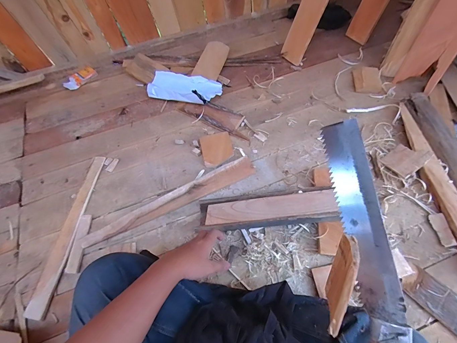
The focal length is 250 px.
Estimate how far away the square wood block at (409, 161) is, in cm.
69.7
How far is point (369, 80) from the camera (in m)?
0.86
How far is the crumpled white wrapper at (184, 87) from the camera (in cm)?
88.4
